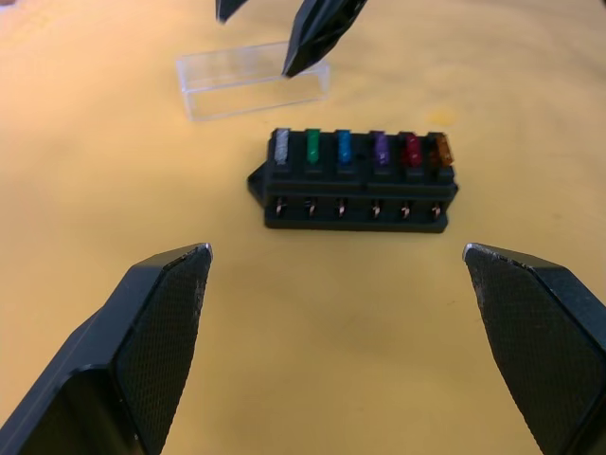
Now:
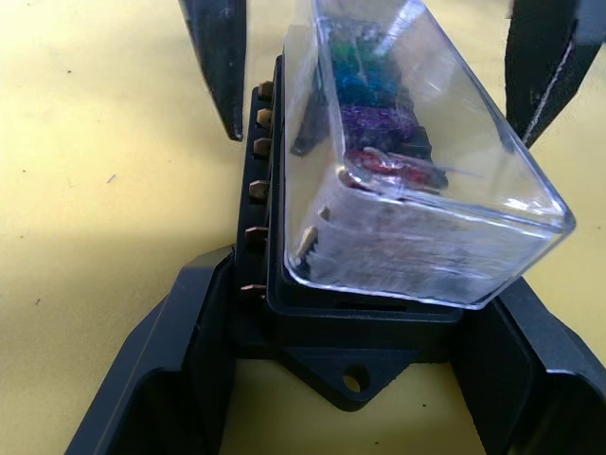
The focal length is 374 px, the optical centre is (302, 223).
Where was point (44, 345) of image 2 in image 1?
[258, 301]
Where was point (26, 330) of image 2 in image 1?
[249, 290]
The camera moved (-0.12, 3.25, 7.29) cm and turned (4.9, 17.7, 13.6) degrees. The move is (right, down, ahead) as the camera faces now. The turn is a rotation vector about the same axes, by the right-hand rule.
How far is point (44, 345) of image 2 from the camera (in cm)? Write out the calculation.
In image 1: (258, 301)
Lens distortion: small
Without the rotation = (258, 301) rotated by (-4.9, -17.7, -13.6) degrees = (158, 367)
Shift in x = 158 − 44 = 114 px
Pixels from centre = 158 − 302 = -144 px
Depth = (focal length × move right − pixels from centre × move ahead) / shift = (374 × (-0.12) − (-144) × 7.29) / 114 = (-44.88 − (-1049.76)) / 114 = 1004.88 / 114 = 8.8 cm
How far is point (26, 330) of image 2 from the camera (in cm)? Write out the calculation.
In image 1: (249, 290)
Lens distortion: small
Without the rotation = (249, 290) rotated by (-4.9, -17.7, -13.6) degrees = (144, 358)
Shift in x = 144 − 26 = 118 px
Pixels from centre = 144 − 302 = -158 px
Depth = (focal length × move right − pixels from centre × move ahead) / shift = (374 × (-0.12) − (-158) × 7.29) / 118 = (-44.88 − (-1151.82)) / 118 = 1106.94 / 118 = 9.4 cm
